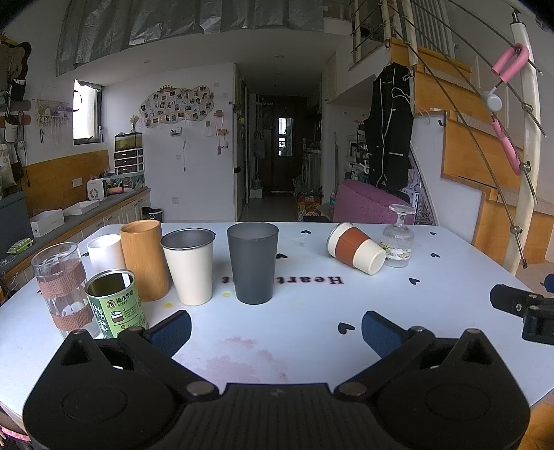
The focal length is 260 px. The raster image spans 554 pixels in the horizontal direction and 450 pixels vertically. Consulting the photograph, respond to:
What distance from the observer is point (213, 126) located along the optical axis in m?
2.588

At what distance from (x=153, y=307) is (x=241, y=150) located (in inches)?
123.91

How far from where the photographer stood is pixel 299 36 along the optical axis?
1.573 m

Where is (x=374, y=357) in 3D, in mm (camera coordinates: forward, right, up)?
(287, 122, -130)

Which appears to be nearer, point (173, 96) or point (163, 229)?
point (163, 229)

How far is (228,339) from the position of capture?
31.8 centimetres

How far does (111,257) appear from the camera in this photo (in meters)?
0.347

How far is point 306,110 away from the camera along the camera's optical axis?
403.5 centimetres

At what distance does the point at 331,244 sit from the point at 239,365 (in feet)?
1.027

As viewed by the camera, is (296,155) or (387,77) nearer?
(387,77)

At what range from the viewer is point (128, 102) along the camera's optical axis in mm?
2372

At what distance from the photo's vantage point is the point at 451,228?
2.445 feet

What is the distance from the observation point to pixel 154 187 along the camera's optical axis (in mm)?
2829

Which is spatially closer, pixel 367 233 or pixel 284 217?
pixel 367 233

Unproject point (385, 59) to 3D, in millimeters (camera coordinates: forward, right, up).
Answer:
(1002, 583, 1037)

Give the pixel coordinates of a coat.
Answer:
(389,132)

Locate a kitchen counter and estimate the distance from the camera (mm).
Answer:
[87,214], 1696 mm

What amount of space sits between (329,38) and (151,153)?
2.286 meters

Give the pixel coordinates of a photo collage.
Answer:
[177,105]

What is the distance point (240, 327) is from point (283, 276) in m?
0.157
